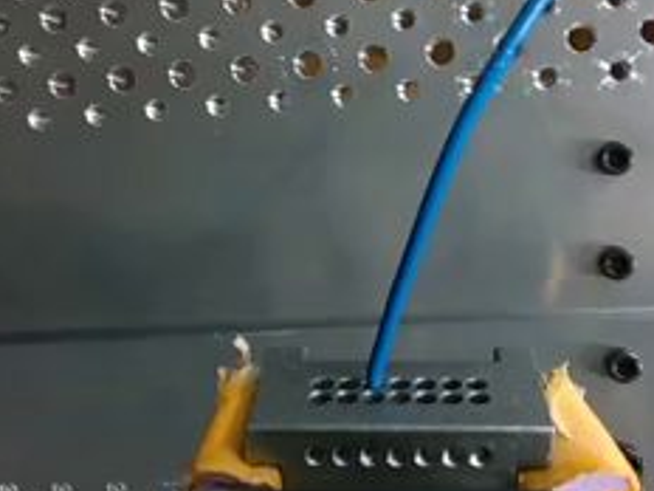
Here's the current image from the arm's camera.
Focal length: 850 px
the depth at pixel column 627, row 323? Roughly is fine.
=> 246 millimetres
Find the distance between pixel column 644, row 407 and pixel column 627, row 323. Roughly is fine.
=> 26 millimetres
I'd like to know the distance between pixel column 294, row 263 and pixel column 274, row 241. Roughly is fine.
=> 9 millimetres
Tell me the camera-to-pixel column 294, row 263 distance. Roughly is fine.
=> 267 millimetres
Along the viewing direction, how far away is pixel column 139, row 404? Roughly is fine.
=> 285 millimetres
